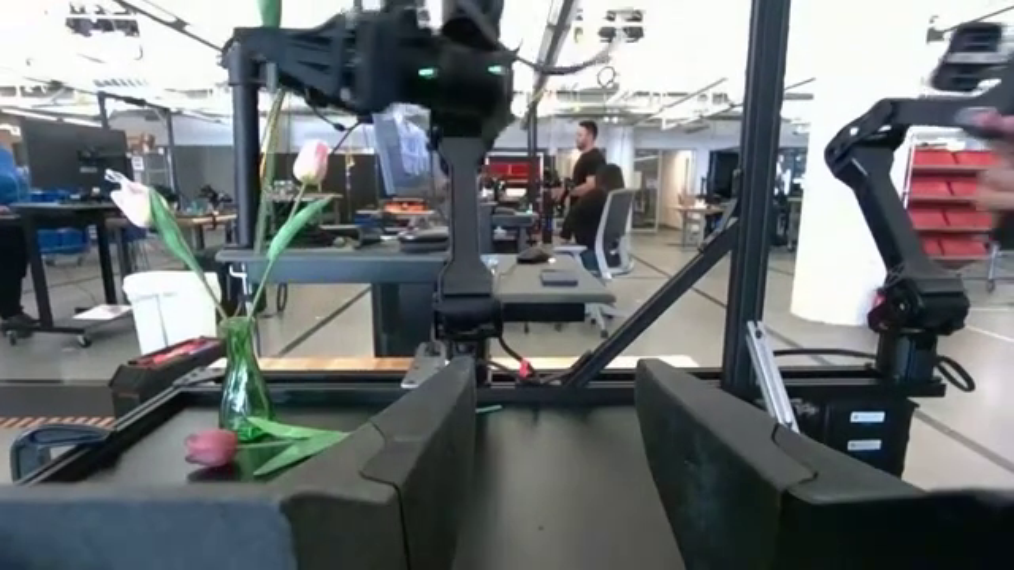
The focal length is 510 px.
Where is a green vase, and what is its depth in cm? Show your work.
Position in the image: (244, 388)
Edge pixels: (246, 319), (246, 440)
Size in the image = 440 - 319 = 121 px
Physical size ≈ 12.9 cm
Distance from the camera = focal length · physical size / size in the image = 510 · 12.9 / 121 = 54.4 cm
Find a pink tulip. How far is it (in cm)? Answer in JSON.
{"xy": [213, 445], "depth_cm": 49.5}
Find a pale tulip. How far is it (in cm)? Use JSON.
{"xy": [311, 159], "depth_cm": 54.0}
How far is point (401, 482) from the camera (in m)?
0.061
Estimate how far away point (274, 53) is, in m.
0.362
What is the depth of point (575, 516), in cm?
42.9
